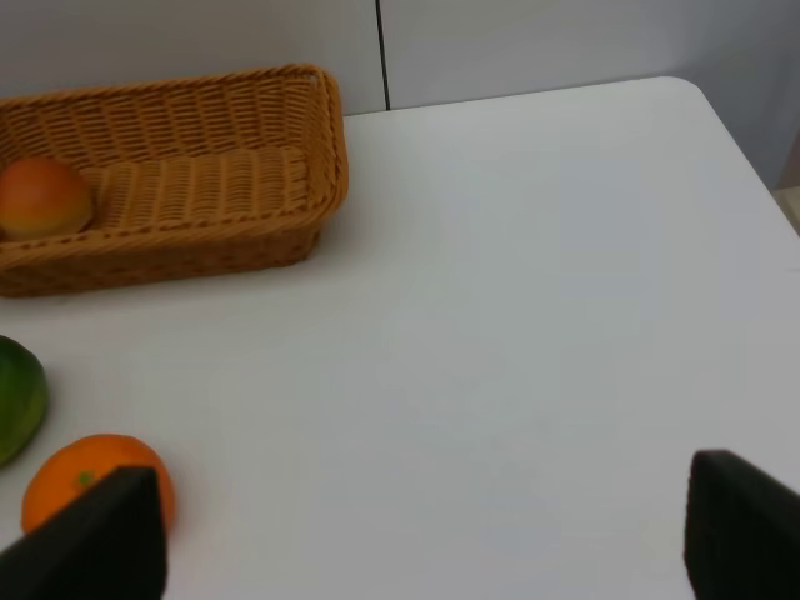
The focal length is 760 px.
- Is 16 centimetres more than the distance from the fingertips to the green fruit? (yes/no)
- no
